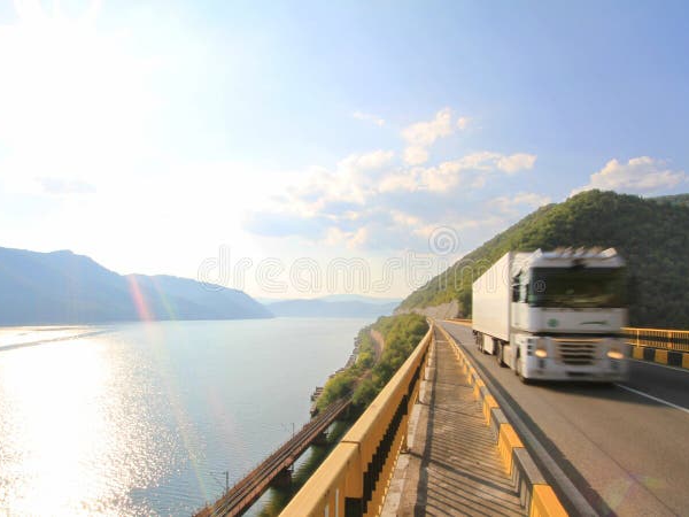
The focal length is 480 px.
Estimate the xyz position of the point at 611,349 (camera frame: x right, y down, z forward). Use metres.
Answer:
(6.02, 2.06, 10.57)

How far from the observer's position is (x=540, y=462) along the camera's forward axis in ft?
18.3

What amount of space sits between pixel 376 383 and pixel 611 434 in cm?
4358

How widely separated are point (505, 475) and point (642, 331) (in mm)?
23465

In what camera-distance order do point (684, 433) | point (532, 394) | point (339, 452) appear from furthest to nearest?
point (532, 394)
point (684, 433)
point (339, 452)

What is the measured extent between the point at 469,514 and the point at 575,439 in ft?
10.7

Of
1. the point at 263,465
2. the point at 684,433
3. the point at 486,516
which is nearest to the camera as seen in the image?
the point at 486,516

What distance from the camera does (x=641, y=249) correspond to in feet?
206

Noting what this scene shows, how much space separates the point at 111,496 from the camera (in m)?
34.1

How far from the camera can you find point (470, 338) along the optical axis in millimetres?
34676

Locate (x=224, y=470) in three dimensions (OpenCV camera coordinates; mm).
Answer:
(-9029, 16095, 37336)

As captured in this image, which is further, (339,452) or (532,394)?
(532,394)

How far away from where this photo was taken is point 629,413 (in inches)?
332

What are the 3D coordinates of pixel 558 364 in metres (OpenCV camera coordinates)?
(4.87, 2.42, 10.72)

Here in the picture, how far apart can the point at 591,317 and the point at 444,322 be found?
225 ft

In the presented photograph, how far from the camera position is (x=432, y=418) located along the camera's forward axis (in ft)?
26.8

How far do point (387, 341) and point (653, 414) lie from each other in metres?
61.4

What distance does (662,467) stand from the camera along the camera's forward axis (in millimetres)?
5365

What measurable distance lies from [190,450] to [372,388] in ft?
58.4

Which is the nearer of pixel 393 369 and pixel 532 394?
pixel 532 394

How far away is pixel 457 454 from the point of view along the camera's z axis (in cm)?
607

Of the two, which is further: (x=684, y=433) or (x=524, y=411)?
(x=524, y=411)

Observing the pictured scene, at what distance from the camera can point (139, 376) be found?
7293 cm
